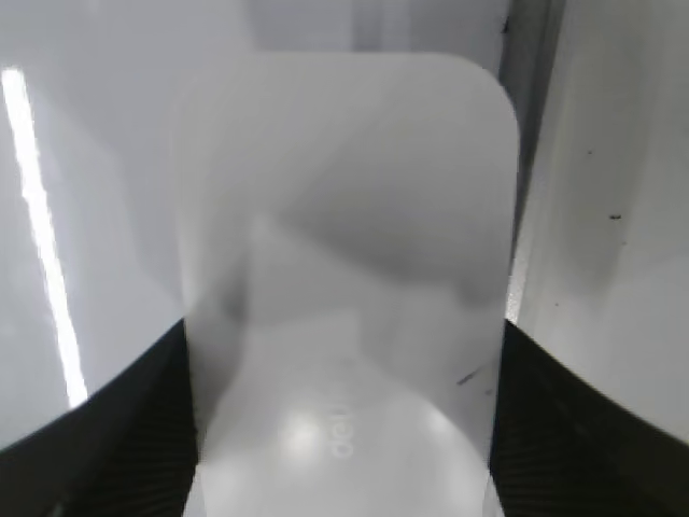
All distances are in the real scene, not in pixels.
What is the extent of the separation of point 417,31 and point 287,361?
0.338ft

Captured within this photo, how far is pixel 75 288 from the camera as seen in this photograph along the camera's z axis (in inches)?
7.62

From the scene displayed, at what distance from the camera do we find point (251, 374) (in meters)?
0.104

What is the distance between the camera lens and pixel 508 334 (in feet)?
0.344

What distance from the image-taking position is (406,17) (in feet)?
0.501

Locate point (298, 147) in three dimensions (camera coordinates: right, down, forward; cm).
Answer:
(-0.8, -1.6, 9.2)

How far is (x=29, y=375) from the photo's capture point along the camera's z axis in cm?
21.0

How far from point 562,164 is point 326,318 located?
4.16 inches

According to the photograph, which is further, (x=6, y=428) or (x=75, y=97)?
(x=6, y=428)

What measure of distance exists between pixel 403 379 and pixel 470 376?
1.3cm

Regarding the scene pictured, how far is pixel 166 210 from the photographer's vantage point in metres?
0.180

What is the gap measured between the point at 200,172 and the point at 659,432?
0.270 feet

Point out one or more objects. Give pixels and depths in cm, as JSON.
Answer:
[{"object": "eraser", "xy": [345, 247], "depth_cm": 9.7}]

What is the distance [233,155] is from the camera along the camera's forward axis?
9.2 cm

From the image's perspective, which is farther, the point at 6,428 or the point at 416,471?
the point at 6,428

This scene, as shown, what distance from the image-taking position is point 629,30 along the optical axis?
153 mm

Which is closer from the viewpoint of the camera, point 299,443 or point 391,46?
point 299,443

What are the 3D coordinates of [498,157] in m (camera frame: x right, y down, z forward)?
(0.026, -0.014, 0.092)
